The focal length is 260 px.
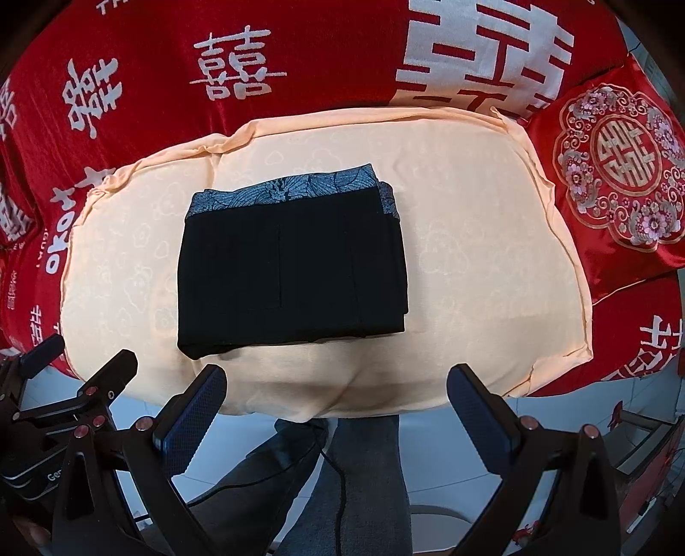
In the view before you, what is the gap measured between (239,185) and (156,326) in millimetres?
278

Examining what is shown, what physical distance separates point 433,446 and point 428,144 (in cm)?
93.8

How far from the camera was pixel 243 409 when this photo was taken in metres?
0.382

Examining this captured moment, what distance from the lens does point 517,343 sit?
0.311m

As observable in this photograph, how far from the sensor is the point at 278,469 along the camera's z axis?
0.418 m

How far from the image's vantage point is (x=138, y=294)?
0.374 meters

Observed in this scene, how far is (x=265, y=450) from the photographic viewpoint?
0.479m

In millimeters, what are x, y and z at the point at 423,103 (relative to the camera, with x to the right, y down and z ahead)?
(162, -344, 373)

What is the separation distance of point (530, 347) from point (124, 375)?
0.463 m

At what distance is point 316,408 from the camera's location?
13.70 inches

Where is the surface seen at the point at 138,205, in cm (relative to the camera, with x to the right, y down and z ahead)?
(-40.4, -17.6, 40.8)

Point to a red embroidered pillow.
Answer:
[617, 171]

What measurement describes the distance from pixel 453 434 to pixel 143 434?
1.008 metres

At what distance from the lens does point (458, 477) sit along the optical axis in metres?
0.762

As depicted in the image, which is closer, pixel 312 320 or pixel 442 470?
pixel 312 320

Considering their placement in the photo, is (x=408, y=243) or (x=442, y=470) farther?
(x=442, y=470)

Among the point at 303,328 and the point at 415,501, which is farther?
the point at 415,501

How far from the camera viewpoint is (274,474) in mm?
400
